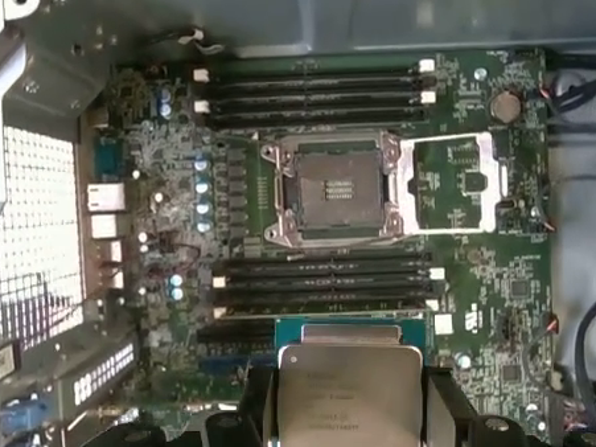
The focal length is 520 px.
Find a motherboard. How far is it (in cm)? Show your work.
Position in the image: (353, 185)
Endpoints: (135, 254), (549, 243)
Size in the image = √((549 - 135)² + (254 - 243)²) = 414 px
True size ≈ 28.5 cm
Depth = focal length × true size / size in the image = 520 × 28.5 / 414 = 35.8 cm
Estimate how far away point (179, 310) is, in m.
0.36
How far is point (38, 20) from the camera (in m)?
0.23
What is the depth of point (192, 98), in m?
0.36
